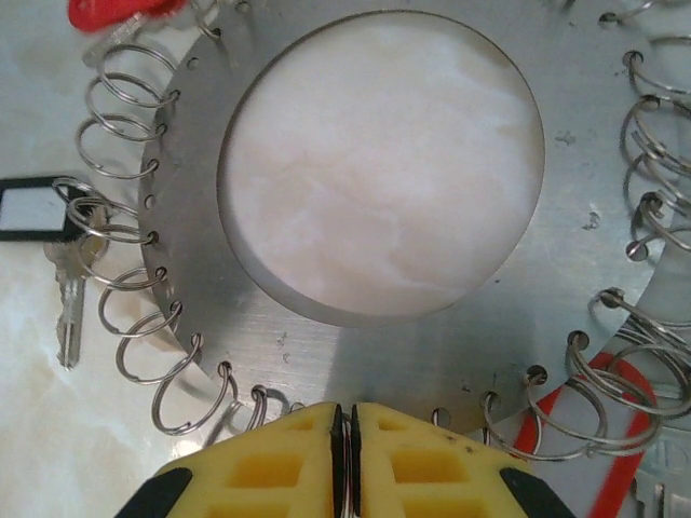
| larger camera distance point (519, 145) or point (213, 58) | Point (213, 58). |
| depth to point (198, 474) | 6.2 centimetres. |
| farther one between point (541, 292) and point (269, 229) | Point (269, 229). |
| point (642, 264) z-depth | 9.5 centimetres. |
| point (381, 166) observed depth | 11.4 centimetres. |
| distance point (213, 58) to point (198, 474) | 12.0 centimetres. |
